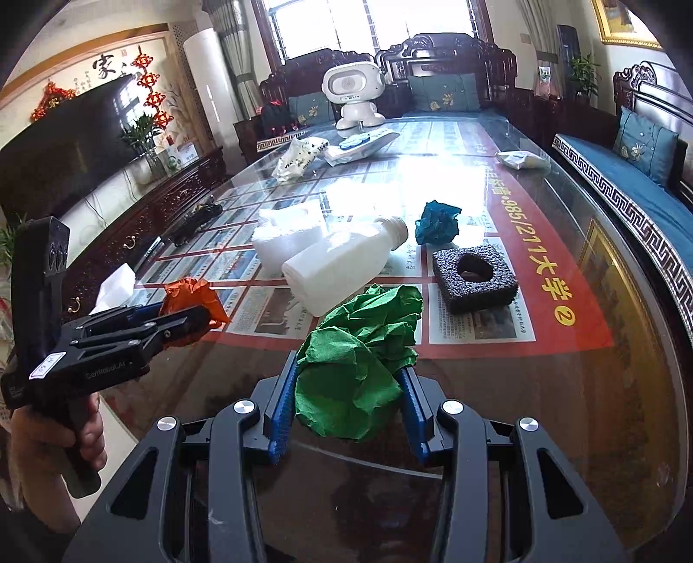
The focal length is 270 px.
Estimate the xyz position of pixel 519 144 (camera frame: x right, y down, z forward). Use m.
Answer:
(0.509, -0.428, 0.566)

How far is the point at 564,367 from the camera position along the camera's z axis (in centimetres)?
15.6

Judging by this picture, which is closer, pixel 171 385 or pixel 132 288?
pixel 171 385

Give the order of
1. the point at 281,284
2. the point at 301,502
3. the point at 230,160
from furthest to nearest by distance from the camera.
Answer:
the point at 230,160, the point at 281,284, the point at 301,502

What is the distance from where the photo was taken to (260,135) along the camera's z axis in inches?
70.14

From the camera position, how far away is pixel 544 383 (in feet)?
0.51

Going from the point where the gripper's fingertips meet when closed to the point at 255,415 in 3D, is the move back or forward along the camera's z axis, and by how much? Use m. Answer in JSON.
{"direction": "back", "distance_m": 0.057}

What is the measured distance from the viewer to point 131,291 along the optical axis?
0.38 meters

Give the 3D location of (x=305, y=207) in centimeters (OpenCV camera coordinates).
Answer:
(-5.2, -10.8, 33.1)

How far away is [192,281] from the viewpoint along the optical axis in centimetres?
18.2

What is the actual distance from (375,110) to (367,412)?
3.804 feet

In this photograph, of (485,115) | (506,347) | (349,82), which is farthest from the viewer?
(485,115)

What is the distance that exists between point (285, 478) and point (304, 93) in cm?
253.3

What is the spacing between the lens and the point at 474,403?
16.5cm

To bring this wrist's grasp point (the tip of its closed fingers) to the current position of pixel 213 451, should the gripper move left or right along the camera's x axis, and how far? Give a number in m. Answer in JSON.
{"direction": "left", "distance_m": 0.035}

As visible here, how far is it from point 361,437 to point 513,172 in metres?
0.56

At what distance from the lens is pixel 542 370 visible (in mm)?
163

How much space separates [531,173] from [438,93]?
5.360ft

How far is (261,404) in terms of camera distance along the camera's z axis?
0.265 ft

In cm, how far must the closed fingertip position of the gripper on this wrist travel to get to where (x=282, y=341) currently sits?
13.2

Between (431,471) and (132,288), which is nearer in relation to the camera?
(431,471)

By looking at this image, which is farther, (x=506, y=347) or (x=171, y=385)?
(x=171, y=385)

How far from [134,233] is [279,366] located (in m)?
1.61

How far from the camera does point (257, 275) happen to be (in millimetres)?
331

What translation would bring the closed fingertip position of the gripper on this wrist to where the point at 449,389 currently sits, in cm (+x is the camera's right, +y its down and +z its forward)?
(7.7, 3.7, 4.9)

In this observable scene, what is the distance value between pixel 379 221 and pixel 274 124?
2.03 metres

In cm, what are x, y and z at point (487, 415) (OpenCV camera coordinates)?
(10.1, 8.9, 15.5)
